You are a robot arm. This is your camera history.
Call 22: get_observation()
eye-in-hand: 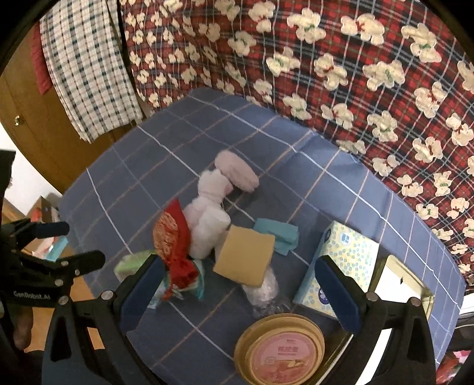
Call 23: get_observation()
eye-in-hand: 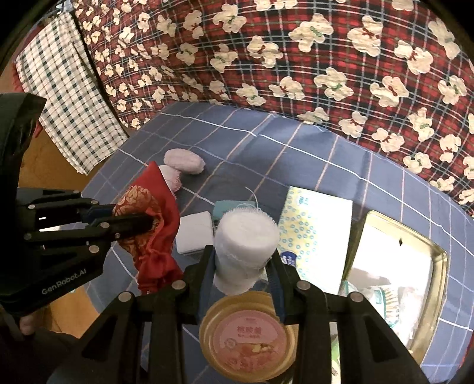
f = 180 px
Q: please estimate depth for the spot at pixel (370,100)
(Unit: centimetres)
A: around 22.9 centimeters
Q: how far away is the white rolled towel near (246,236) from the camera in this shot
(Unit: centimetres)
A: around 9.3 centimeters
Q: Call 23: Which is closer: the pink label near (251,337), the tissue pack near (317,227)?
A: the pink label
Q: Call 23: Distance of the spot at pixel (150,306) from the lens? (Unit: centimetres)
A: around 6.5 centimeters
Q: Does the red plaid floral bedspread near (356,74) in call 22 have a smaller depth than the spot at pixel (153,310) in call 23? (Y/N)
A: N
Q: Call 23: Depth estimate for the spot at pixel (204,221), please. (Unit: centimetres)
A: around 25.2 centimeters
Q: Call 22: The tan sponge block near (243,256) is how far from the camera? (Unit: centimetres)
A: around 20.0 centimeters
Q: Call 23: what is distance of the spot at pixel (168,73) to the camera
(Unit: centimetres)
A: around 44.1 centimeters
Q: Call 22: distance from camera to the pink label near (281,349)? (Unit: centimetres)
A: around 15.8 centimeters
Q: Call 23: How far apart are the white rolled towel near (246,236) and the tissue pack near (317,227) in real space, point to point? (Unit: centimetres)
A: around 13.7 centimeters
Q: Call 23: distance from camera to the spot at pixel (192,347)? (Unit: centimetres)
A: around 18.6 centimeters
